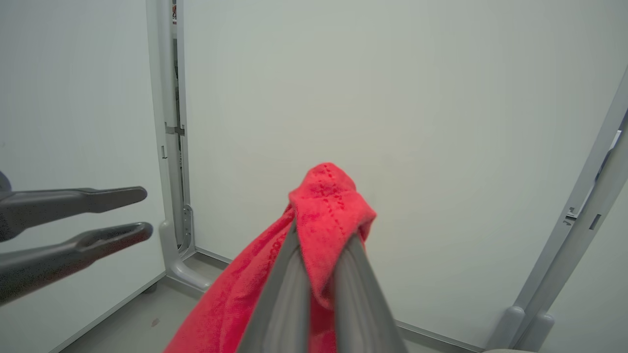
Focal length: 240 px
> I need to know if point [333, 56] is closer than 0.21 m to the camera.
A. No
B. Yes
A
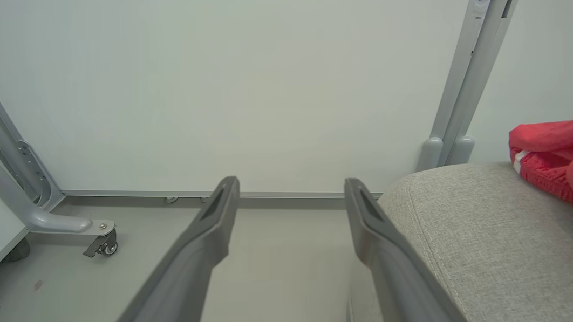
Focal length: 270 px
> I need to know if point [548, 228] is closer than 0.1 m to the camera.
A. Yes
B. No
B
